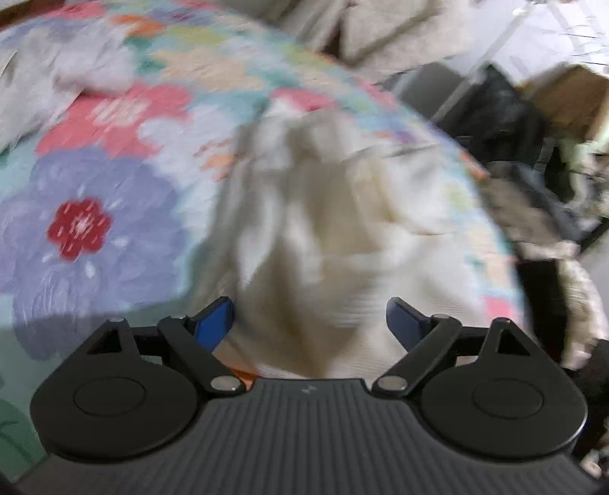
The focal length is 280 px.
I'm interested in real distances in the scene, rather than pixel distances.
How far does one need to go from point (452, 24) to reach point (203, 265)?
110.5cm

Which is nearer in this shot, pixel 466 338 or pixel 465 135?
pixel 466 338

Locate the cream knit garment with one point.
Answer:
(324, 228)

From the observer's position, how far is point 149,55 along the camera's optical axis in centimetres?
30.5

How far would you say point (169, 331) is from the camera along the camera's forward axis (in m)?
0.084

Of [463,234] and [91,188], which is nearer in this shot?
[91,188]

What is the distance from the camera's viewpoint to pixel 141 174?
199 mm

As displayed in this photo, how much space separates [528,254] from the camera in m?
0.506

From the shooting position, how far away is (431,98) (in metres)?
1.279

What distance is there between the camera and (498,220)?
0.594 metres

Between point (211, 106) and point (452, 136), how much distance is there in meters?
1.143

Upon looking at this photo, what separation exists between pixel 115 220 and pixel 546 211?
739 mm

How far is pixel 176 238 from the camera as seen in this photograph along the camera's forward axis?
187 mm

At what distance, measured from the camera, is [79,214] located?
15.2 centimetres

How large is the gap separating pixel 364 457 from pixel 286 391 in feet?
0.085

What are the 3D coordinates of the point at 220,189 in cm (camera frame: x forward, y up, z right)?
(23.4, 4.2, -7.4)

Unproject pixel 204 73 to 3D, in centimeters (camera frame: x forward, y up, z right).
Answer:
(33.8, 23.4, -14.6)

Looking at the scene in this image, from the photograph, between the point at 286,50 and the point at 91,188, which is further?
the point at 286,50
